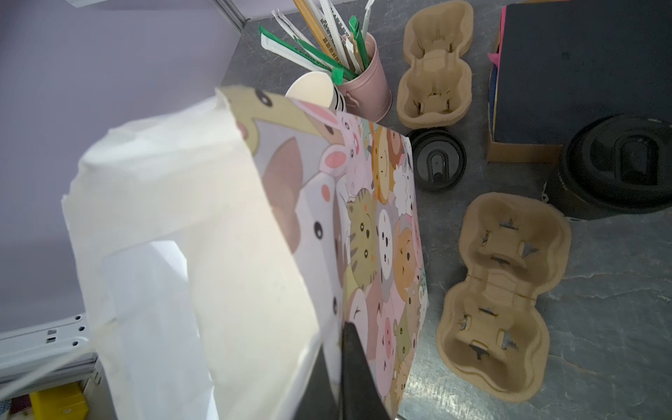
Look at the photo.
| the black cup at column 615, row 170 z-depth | 20.1 cm |
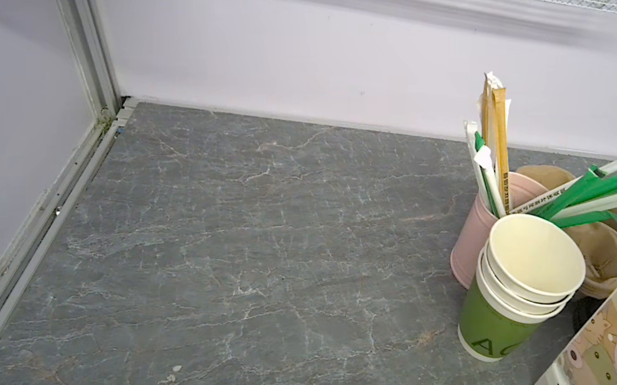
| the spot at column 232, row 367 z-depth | 42.0 cm |
